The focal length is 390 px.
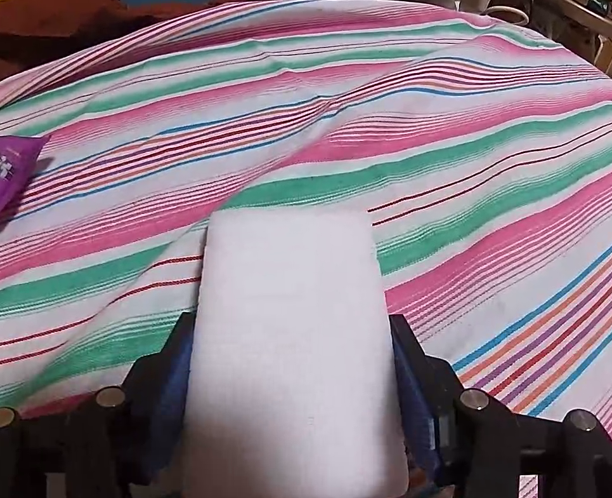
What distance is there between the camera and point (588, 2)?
0.898m

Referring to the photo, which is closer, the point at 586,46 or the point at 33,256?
the point at 33,256

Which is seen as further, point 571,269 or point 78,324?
point 571,269

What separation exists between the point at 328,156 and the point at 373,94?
0.234ft

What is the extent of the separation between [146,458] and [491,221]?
0.157 m

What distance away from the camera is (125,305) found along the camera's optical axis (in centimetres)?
12.4

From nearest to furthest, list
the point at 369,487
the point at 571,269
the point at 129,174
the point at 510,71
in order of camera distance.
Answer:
the point at 369,487
the point at 571,269
the point at 129,174
the point at 510,71

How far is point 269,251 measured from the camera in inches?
4.87

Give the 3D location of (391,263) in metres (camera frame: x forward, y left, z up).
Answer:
(0.147, -0.033, -0.006)

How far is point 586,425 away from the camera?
2.60 inches

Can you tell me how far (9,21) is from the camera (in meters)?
0.286

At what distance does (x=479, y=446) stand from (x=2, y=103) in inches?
13.07

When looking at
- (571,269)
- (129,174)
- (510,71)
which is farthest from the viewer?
(510,71)

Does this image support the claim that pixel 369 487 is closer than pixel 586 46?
Yes

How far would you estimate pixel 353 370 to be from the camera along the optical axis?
101 millimetres

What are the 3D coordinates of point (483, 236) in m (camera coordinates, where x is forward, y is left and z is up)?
(0.154, -0.076, 0.004)

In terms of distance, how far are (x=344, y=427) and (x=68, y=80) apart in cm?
28.6

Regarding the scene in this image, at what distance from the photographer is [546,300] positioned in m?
0.136

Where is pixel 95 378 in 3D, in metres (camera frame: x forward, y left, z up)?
(0.107, 0.067, -0.043)

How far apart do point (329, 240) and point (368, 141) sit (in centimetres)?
8.8

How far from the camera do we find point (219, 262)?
0.123 meters

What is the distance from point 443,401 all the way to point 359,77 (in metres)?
0.219

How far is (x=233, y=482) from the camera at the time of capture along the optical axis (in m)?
0.084
